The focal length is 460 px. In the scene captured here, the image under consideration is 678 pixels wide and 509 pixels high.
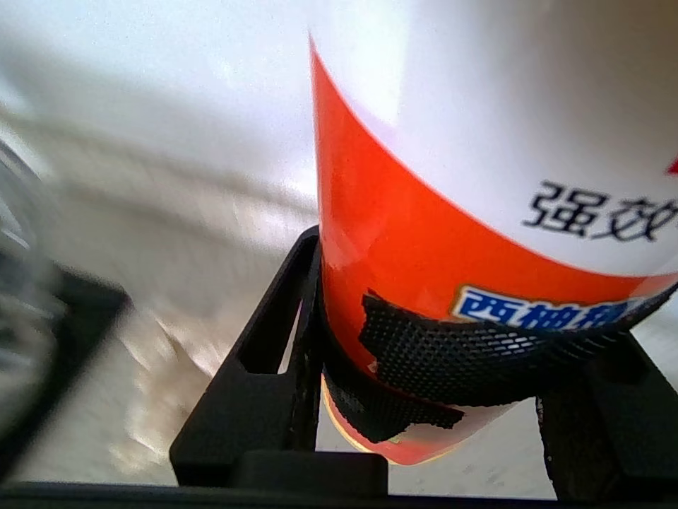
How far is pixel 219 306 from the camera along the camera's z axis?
25.4 cm

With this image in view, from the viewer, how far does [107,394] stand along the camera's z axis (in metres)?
0.239

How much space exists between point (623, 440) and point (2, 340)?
0.824 feet

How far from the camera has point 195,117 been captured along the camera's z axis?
252mm

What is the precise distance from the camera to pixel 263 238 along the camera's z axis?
28.9 centimetres

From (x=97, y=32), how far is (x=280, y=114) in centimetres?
9.2

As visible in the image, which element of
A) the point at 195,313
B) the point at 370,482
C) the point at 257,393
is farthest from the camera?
the point at 195,313

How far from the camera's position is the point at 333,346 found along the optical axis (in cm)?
9.7

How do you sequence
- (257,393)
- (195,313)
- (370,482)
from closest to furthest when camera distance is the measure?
1. (370,482)
2. (257,393)
3. (195,313)

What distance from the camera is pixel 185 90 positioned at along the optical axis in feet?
0.780

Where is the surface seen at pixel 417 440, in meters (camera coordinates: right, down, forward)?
(0.018, 0.043, 0.104)

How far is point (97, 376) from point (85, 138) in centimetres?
14.3

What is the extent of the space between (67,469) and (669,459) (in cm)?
24.3

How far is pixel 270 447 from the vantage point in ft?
0.249

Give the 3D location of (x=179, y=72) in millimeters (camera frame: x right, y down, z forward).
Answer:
(-76, -87, 229)

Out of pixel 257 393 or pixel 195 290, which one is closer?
pixel 257 393

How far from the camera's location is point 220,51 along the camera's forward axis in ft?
0.684

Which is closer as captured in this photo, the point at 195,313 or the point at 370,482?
the point at 370,482

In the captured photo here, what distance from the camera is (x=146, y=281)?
27.1 cm

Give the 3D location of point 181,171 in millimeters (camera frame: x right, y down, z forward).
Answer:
(-93, -50, 285)

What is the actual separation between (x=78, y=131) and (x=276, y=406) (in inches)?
10.68

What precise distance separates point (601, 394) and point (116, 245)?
0.274 metres
